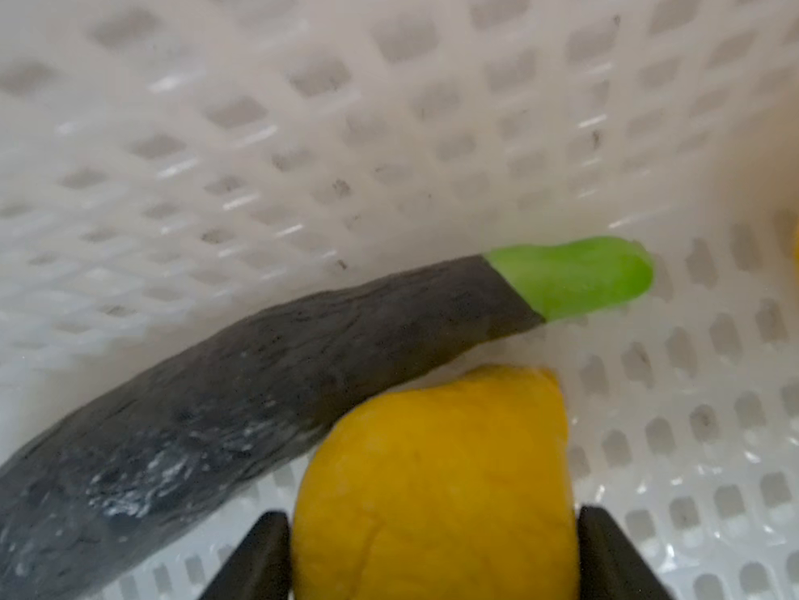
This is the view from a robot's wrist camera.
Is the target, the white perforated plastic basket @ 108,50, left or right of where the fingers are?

Left.

